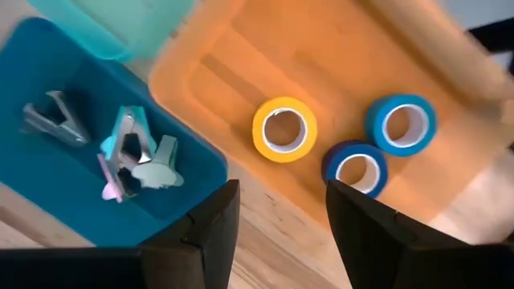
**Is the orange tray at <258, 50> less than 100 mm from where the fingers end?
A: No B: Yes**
A

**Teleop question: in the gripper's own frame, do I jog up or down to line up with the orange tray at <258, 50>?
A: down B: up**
B

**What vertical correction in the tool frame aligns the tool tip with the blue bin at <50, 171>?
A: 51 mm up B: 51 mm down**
B

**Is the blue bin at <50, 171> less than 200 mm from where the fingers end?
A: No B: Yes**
A

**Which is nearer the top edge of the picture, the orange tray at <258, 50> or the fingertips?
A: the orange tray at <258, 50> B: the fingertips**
A

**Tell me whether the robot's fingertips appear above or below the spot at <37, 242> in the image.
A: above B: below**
A

